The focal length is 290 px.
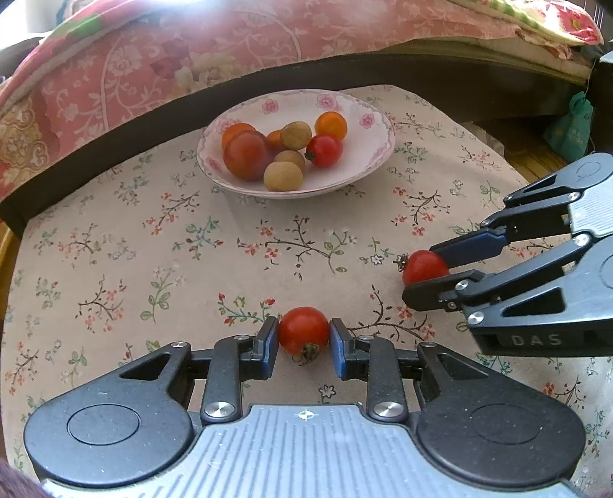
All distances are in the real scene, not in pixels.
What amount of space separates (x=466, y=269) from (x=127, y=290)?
0.26 m

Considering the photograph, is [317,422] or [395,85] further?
[395,85]

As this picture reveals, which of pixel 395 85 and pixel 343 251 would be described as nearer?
pixel 343 251

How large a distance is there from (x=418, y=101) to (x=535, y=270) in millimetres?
335

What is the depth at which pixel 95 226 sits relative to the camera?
23.7 centimetres

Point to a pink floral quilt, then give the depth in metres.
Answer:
[153, 65], 0.234 metres

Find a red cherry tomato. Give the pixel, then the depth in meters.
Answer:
[303,331], 0.140 meters

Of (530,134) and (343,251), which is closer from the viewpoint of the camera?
(343,251)

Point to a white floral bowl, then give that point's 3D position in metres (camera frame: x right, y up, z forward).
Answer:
[377,153], at (0.062, 0.090, 0.229)

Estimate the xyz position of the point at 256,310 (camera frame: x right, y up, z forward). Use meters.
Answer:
(-0.032, -0.033, 0.183)

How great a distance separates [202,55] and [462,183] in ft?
1.02

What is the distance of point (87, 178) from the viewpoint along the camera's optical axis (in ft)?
0.91

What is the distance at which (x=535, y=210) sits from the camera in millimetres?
115

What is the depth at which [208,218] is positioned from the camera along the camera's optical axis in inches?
9.07

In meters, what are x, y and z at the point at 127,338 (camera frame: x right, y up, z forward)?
(-0.128, -0.057, 0.171)

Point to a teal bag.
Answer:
(571,130)

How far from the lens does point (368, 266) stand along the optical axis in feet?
0.65

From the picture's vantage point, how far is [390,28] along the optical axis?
0.964 ft

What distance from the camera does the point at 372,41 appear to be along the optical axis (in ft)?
0.99

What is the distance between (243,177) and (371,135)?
130 mm

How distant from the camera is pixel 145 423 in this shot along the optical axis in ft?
0.15
